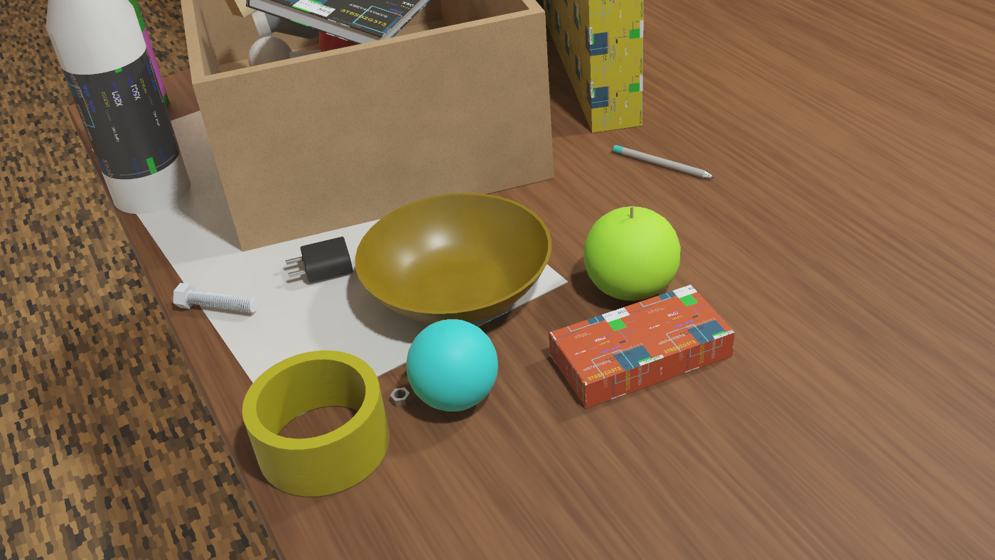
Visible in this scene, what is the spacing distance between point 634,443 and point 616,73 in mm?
428

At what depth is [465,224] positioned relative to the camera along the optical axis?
889mm

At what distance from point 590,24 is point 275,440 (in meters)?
0.510

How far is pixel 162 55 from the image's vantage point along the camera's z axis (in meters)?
2.963

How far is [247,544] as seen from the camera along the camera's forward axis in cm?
157.3

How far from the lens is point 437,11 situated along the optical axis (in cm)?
125.8

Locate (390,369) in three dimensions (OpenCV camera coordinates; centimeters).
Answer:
(-8.3, 6.9, 78.5)

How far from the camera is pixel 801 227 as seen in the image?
885 mm

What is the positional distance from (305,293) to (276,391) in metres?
0.156

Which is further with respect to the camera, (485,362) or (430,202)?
(430,202)

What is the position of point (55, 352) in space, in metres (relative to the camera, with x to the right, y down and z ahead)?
(-0.857, 0.141, 1.964)

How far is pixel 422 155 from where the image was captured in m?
0.917

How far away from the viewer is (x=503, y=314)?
2.710ft

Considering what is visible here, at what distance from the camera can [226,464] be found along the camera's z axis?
1.704 m

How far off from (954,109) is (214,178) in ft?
2.448

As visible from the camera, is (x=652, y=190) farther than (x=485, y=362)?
Yes

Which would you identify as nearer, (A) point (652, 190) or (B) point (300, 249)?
(B) point (300, 249)
